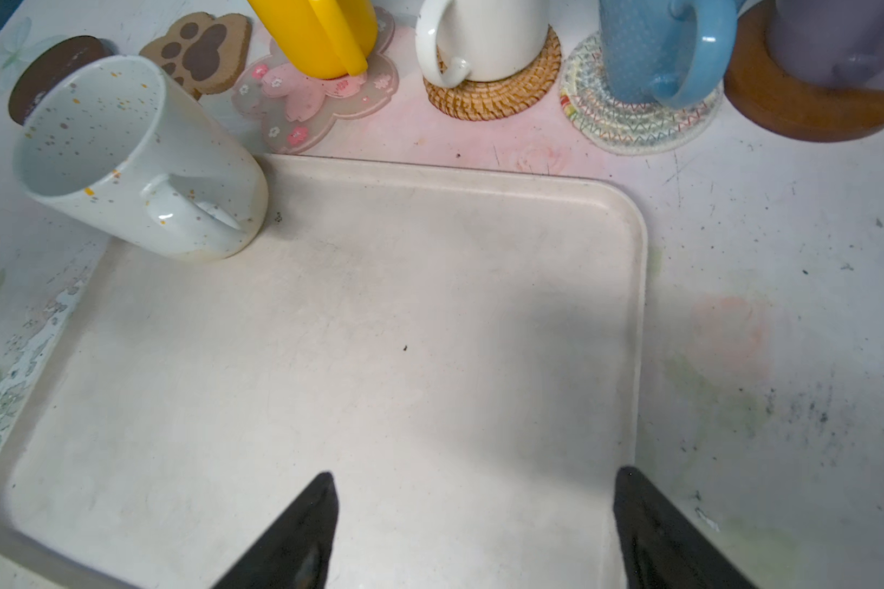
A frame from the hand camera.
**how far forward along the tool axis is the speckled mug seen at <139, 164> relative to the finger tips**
Roughly 12.5 centimetres

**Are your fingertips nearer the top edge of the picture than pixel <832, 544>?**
Yes

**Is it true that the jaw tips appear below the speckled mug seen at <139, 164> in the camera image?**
Yes

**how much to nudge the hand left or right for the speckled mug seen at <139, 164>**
Left by 16.8 centimetres

